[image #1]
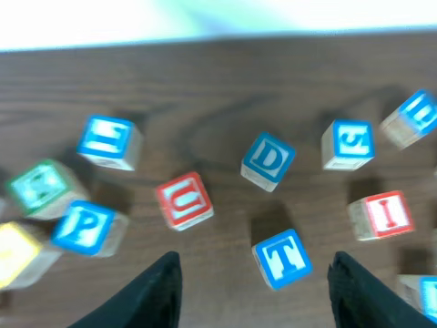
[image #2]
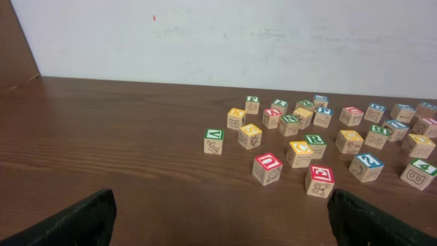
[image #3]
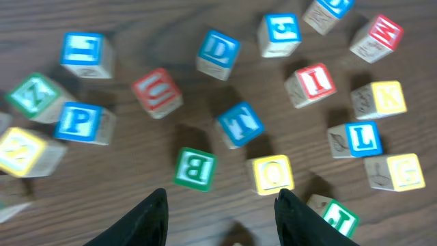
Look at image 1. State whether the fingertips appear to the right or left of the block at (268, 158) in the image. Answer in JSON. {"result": "left"}
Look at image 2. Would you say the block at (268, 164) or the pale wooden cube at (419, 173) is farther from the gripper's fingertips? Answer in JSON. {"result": "pale wooden cube"}
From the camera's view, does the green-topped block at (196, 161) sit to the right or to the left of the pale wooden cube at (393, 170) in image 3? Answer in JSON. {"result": "left"}
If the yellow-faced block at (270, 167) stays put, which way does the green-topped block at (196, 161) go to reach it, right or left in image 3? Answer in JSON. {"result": "right"}
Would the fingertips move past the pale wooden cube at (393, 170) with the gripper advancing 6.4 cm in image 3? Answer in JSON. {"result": false}
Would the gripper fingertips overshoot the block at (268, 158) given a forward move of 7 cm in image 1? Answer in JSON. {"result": false}
